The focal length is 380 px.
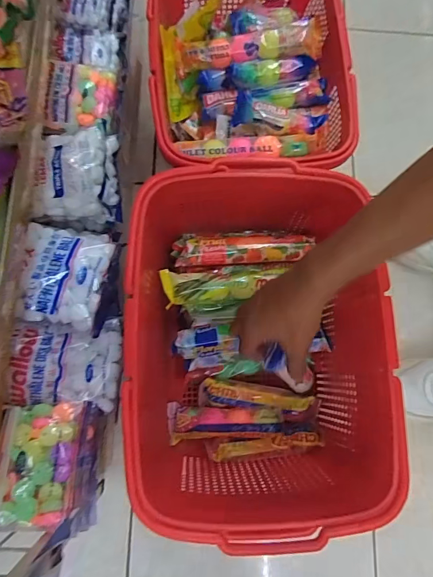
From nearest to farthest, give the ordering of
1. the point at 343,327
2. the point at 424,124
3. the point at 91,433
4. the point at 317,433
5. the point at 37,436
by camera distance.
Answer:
1. the point at 37,436
2. the point at 91,433
3. the point at 343,327
4. the point at 317,433
5. the point at 424,124

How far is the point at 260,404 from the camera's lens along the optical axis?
0.561m

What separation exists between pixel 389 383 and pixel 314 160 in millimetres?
307

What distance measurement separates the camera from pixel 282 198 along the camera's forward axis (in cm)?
50.7

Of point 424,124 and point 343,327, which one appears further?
point 424,124

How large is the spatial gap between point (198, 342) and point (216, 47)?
0.444 meters

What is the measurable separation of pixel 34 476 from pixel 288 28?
67.5 centimetres

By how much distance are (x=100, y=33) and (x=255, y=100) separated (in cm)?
25.4

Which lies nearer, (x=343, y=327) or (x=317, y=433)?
(x=343, y=327)

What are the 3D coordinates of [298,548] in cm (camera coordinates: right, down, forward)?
(8.1, 25.4, 37.2)

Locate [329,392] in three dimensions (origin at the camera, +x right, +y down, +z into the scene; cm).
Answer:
(16.7, 15.5, 56.4)

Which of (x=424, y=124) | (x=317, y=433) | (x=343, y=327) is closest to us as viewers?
(x=343, y=327)

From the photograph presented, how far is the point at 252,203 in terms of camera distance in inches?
20.43

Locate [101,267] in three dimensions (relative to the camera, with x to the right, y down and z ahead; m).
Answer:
(-0.135, -0.025, 0.445)

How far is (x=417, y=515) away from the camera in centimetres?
64.0

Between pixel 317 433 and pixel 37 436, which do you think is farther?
pixel 317 433

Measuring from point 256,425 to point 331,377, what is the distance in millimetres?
132

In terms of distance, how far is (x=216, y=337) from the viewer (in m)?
0.536

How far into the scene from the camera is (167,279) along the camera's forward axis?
1.687 feet

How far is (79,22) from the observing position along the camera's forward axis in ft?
1.853

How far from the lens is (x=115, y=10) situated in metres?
0.595

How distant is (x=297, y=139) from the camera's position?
1.751 ft

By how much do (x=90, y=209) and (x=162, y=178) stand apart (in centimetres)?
10.2
